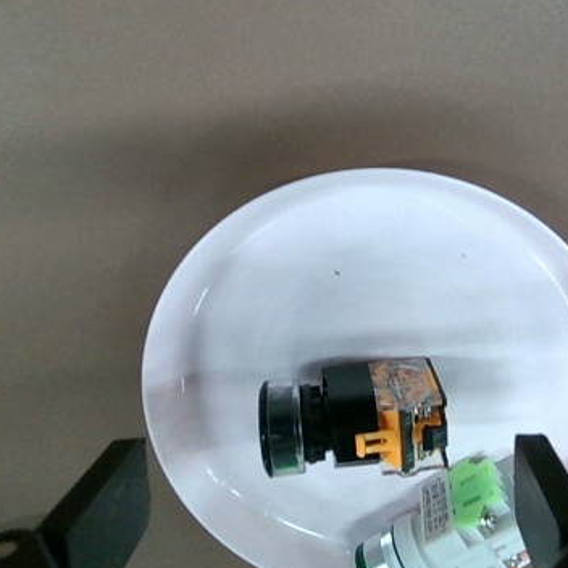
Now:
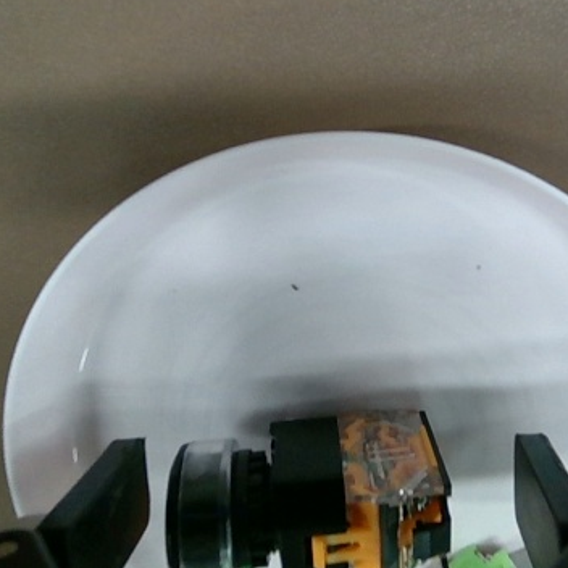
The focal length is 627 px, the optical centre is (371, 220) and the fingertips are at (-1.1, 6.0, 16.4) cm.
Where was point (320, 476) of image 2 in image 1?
[359, 396]
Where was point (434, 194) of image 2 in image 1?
[432, 207]
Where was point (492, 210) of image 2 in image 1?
[472, 216]
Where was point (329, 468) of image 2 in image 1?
[365, 392]
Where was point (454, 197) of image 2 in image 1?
[446, 208]
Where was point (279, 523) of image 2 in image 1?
[334, 424]
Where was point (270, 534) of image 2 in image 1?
[327, 435]
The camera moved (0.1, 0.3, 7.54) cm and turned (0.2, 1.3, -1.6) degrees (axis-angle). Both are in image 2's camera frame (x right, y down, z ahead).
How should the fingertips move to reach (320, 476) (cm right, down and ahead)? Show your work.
Match in image 1: (359, 396)
Lens distortion: small
Corrected for the turn = (359, 396) rotated by (-0.2, -1.3, 1.6) degrees = (340, 398)
Disparity in y = 398 - 476 = -78 px
Pixels from centre = 398 - 220 = 178 px
Depth = (focal length * move down - pixels from centre * move ahead) / disparity = (627 * 0.3 - 178 * 7.54) / (-78) = (188.1 - 1342.12) / (-78) = -1154.02 / (-78) = 14.8 cm
Right of the camera = (x - centre x) * depth / focal length = (320 - 371) * 14.8 / 627 = -1.2 cm
Down from the camera = (y - centre y) * depth / focal length = (476 - 220) * 14.8 / 627 = 6.0 cm
Offset = (right, down, depth) - fingertips = (-1.2, 6.0, 14.8) - (-1.1, 6.0, 16.4) = (-0.1, 0.0, -1.6) cm
Would the fingertips close on that exact spot? yes
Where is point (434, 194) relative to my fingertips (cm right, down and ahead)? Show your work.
Match in image 1: (432, 207)
Lens distortion: small
Corrected for the turn = (432, 207) rotated by (-0.2, -1.3, 1.6) degrees = (418, 211)
Disparity in y = 211 - 194 = 17 px
Pixels from centre = 211 - 220 = -9 px
Depth = (focal length * move down - pixels from centre * move ahead) / disparity = (627 * 0.3 - (-9) * 7.54) / 17 = (188.1 - (-67.86)) / 17 = 255.96 / 17 = 15.1 cm
Right of the camera = (x - centre x) * depth / focal length = (434 - 371) * 15.1 / 627 = 1.5 cm
Down from the camera = (y - centre y) * depth / focal length = (194 - 220) * 15.1 / 627 = -0.6 cm
Offset = (right, down, depth) - fingertips = (1.5, -0.6, 15.1) - (-1.1, 6.0, 16.4) = (2.6, -6.6, -1.3) cm
Would the fingertips close on that exact spot? no
